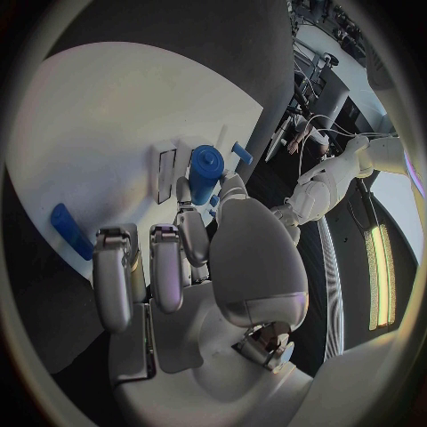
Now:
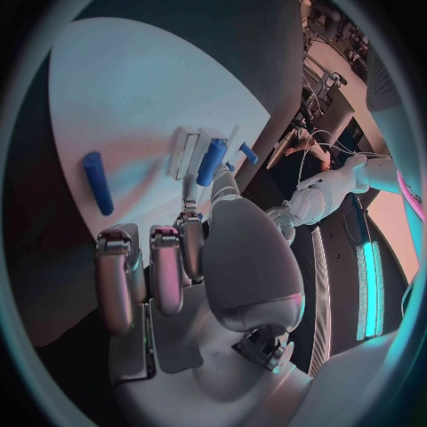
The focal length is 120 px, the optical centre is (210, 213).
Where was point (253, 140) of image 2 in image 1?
[247, 138]
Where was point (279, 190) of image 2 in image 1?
[281, 181]
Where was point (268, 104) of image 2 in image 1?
[259, 95]
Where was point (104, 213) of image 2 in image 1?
[85, 258]
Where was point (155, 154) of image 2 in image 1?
[128, 183]
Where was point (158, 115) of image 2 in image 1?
[121, 140]
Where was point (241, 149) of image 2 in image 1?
[233, 150]
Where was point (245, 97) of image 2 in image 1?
[231, 92]
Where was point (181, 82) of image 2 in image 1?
[141, 93]
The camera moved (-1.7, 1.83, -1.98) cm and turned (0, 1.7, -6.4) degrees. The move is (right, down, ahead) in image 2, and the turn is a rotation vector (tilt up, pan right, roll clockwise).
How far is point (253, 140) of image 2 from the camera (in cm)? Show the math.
In image 1: (247, 138)
Lens distortion: too large to triangulate
Estimated depth ≈ 28.5 cm
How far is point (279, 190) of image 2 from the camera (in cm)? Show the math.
In image 1: (281, 181)
Lens distortion: too large to triangulate
Estimated depth ≈ 238.6 cm
